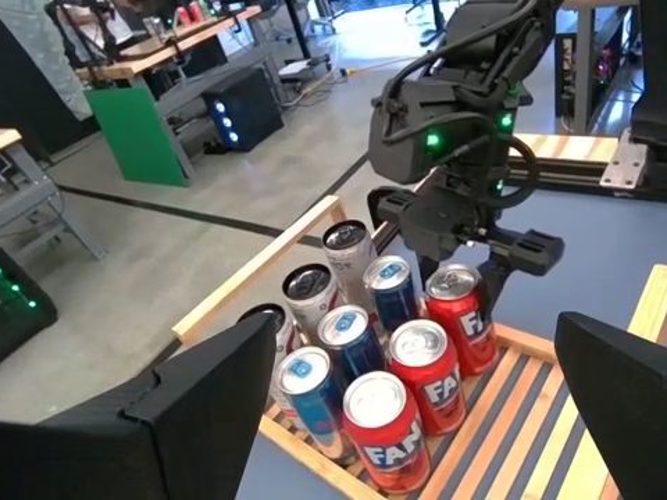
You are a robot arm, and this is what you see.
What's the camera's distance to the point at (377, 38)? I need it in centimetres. 418.7 centimetres
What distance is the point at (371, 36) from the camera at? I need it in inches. 167.2 inches
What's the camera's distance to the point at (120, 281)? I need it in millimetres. 2397 millimetres
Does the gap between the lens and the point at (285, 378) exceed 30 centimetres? yes
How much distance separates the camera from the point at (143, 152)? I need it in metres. 2.867 metres
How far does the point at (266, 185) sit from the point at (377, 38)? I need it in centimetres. 229.9 centimetres
